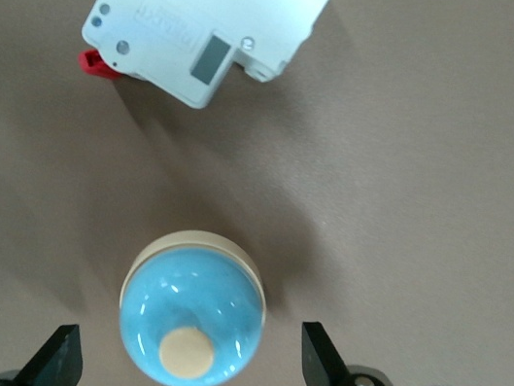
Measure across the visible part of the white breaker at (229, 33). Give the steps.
Physical size ≈ 7.3 cm
Edges: (83, 33), (310, 33)
Size in the image = 310 − 83 = 227 px
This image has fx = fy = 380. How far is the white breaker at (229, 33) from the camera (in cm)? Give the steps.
Depth = focal length × physical size ÷ size in the image = 380 × 7.3 ÷ 227 = 12.2 cm
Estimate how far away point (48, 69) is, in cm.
15.1
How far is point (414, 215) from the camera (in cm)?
16.1
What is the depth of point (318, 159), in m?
0.157
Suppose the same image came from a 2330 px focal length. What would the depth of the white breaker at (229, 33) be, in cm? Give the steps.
Depth = focal length × physical size ÷ size in the image = 2330 × 7.3 ÷ 227 = 74.9 cm
